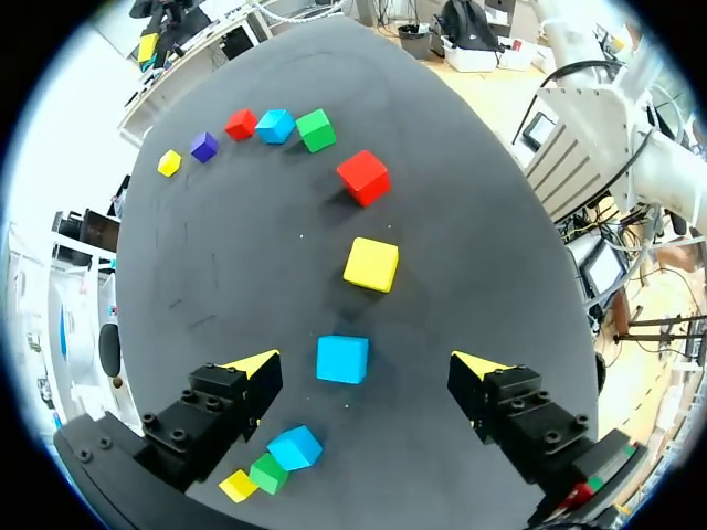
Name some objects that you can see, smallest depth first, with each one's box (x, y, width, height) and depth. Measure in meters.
1. blue cube: [267, 425, 56, 46], 0.137 m
2. blue cube: [316, 336, 53, 48], 0.147 m
3. yellow cube: [344, 237, 55, 56], 0.154 m
4. red cube: [337, 150, 54, 56], 0.168 m
5. green cube: [296, 108, 40, 44], 0.188 m
6. blue cube: [255, 109, 41, 36], 0.203 m
7. red cube: [225, 108, 32, 33], 0.220 m
8. purple cube: [191, 132, 27, 31], 0.232 m

